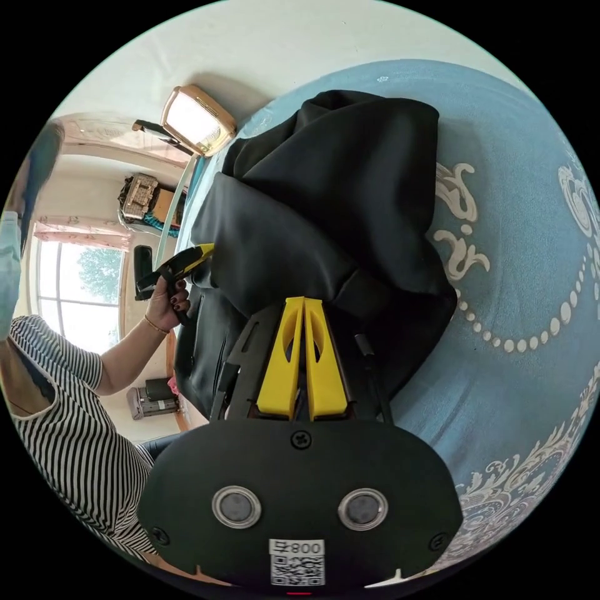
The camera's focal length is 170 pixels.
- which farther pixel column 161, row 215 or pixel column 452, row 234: Pixel column 161, row 215
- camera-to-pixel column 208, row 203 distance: 0.33 m
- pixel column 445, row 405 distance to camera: 0.10 m
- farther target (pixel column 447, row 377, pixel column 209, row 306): Pixel column 209, row 306
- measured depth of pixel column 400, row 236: 0.11 m
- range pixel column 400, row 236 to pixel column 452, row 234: 0.06 m
